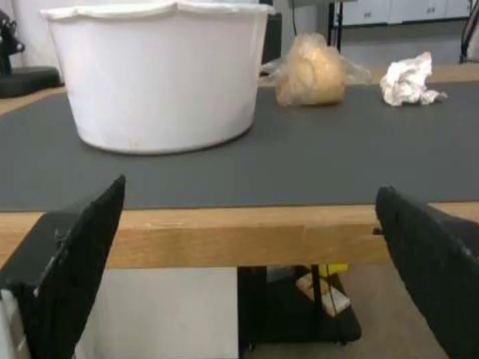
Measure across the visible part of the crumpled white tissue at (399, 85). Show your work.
True size ≈ 6.7 cm
Opposite edges: (380, 92), (428, 77)
Apparent size = sqrt((428 - 380)^2 + (92 - 77)^2) = 50 px
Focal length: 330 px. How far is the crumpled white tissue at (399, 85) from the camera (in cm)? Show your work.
Distance = focal length * true size / apparent size = 330 * 6.7 / 50 = 44.2 cm
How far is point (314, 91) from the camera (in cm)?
42.4
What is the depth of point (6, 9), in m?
0.76
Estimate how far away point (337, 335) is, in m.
1.16
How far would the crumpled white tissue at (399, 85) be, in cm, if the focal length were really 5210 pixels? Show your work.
Distance = focal length * true size / apparent size = 5210 * 6.7 / 50 = 698.1 cm
